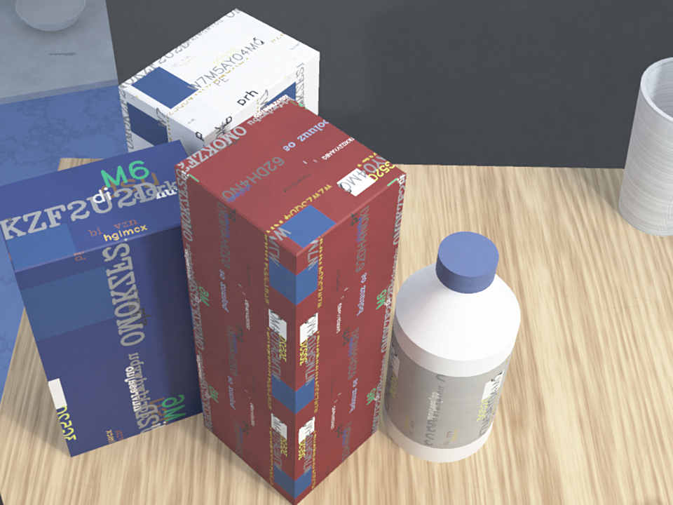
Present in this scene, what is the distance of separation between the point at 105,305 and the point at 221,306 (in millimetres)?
60

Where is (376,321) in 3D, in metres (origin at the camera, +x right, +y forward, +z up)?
(0.020, 0.515, -0.034)

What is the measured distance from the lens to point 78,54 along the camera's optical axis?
2125 millimetres

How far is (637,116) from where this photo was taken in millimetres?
671

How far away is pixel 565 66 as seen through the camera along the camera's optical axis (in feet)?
3.354

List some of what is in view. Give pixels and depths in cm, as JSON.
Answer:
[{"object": "bottle", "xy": [449, 351], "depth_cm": 51.9}]

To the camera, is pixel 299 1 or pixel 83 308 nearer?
pixel 83 308

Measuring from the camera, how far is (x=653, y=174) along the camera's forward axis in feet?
2.225

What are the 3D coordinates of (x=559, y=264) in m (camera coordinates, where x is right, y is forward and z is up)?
(0.151, 0.700, -0.008)

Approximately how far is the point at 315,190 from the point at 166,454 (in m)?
0.227

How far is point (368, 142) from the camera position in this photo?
43.14 inches

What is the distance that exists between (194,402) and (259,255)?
0.625ft

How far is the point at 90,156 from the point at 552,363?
1.457 m

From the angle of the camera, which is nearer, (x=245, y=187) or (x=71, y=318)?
(x=245, y=187)

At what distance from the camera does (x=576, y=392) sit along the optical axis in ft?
2.069

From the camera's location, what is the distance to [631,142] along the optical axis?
2.266ft

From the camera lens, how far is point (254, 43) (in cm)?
57.0
